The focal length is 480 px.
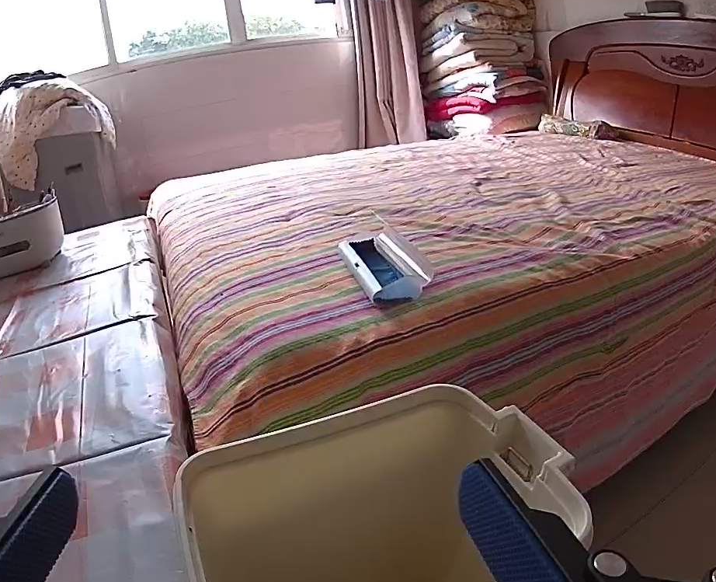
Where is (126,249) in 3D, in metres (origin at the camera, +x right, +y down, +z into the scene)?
(-0.422, -0.083, 0.809)

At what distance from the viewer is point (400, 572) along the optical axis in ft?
1.241

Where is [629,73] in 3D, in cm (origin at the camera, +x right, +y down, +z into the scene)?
(135.3, -105.0, 186.6)

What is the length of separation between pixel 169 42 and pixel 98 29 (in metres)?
0.445

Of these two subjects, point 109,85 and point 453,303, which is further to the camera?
point 109,85

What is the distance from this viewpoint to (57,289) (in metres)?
0.653

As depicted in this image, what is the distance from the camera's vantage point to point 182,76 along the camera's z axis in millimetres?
2490

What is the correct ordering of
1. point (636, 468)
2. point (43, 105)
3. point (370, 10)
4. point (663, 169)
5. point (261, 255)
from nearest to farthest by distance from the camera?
1. point (261, 255)
2. point (636, 468)
3. point (663, 169)
4. point (43, 105)
5. point (370, 10)

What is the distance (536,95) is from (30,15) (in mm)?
2951

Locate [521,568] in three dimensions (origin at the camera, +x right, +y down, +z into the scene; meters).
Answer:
(0.035, 0.052, 0.079)

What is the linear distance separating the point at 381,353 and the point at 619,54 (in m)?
2.323

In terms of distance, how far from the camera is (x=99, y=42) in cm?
222.1

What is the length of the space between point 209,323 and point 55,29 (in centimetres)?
269.4

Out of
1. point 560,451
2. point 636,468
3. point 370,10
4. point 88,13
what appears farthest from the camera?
point 370,10

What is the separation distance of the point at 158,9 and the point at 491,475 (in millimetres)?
3061

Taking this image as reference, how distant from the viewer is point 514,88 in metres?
2.407

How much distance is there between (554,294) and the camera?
0.526m

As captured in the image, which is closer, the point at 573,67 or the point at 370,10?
the point at 573,67

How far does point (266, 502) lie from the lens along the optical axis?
12.03 inches

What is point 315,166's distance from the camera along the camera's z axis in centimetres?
141.7

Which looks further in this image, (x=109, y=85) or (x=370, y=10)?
(x=370, y=10)

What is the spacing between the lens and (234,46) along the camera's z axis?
257.1 cm

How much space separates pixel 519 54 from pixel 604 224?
87.89 inches
